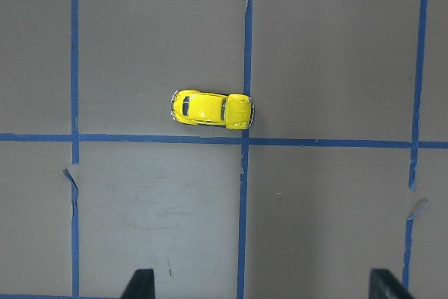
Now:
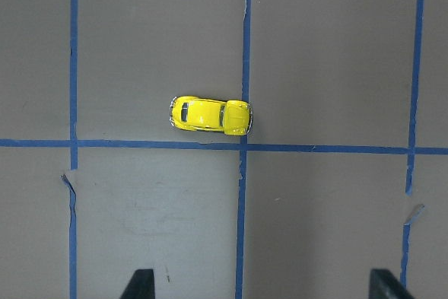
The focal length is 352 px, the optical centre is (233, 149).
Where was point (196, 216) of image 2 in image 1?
[198, 210]
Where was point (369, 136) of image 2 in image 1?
[372, 130]
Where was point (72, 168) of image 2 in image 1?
[74, 162]
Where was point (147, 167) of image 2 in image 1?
[149, 162]
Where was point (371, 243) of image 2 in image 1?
[373, 237]
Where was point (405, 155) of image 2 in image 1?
[408, 149]
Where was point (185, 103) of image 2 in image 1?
[187, 97]
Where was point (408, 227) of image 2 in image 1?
[410, 221]
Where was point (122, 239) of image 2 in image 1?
[124, 233]
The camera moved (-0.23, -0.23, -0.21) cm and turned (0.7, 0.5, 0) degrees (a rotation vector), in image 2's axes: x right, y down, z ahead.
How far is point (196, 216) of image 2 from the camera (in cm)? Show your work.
Match in image 1: (198, 210)
Lens distortion: small
Without the rotation = (198, 210) rotated by (-0.7, -0.5, 0) degrees = (195, 214)
Shift in y = 214 - 216 = -2 px, too small to triangulate
Depth by eye ~ 51.0 cm
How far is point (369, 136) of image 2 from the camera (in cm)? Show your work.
Match in image 1: (372, 130)
Lens distortion: small
Without the rotation = (372, 130) rotated by (-0.7, -0.5, 0) degrees = (368, 134)
Shift in y = 134 - 136 = -2 px, too small to triangulate
Depth by eye ~ 50.7 cm
